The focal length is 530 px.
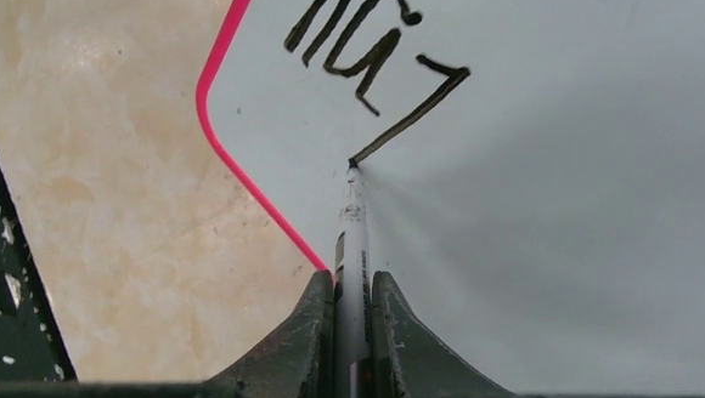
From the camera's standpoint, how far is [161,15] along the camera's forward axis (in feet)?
0.872

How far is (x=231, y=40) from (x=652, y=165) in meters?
0.148

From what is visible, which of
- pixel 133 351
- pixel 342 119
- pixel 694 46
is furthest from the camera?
pixel 133 351

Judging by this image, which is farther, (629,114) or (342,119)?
(342,119)

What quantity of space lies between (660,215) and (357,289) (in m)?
0.091

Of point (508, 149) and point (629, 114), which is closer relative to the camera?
point (629, 114)

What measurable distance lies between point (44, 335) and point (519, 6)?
266 millimetres

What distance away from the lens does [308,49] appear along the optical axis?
0.178 metres

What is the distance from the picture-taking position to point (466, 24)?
0.485ft

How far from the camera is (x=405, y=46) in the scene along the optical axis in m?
0.159

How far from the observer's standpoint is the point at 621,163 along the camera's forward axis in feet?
0.478

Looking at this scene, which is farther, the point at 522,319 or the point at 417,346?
the point at 522,319

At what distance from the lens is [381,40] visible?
16.2cm

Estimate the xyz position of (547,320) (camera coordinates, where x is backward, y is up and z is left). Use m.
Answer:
(-0.186, -0.044, -0.071)

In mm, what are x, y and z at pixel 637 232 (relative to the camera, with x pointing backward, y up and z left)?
(-152, -10, -85)

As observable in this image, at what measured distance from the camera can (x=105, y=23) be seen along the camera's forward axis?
0.267 m

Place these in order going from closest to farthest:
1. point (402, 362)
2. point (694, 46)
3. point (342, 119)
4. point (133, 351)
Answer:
point (402, 362) < point (694, 46) < point (342, 119) < point (133, 351)

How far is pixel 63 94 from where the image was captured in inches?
10.55

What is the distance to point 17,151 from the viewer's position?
26.9 cm

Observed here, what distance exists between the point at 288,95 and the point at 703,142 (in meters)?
0.132

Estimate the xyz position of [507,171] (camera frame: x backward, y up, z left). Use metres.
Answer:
(-0.166, 0.009, -0.049)

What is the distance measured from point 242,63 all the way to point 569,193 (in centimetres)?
12.6

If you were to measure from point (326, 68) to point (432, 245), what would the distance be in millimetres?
75
